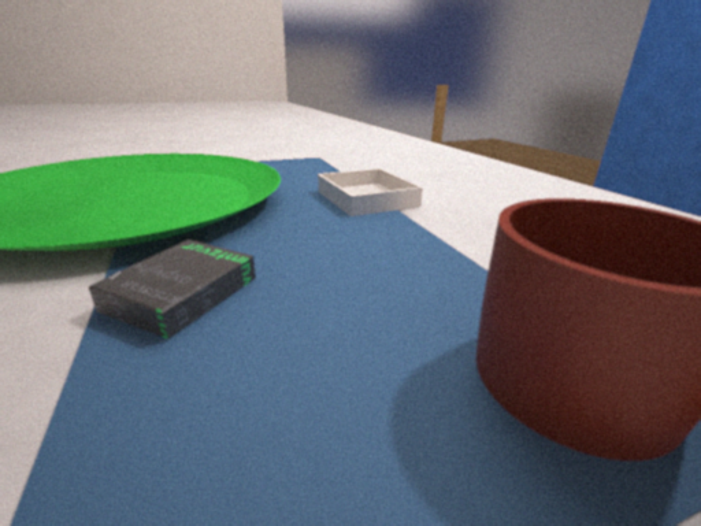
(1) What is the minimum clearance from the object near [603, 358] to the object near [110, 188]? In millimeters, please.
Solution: About 167 millimetres
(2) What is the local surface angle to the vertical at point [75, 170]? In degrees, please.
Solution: About 63 deg
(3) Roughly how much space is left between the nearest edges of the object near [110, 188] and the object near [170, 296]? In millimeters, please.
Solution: About 13 millimetres
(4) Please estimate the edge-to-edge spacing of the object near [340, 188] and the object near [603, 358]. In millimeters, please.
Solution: About 148 millimetres
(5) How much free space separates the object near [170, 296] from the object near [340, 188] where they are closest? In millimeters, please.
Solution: About 113 millimetres
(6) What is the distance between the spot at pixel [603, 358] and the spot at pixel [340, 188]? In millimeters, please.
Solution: About 235 millimetres
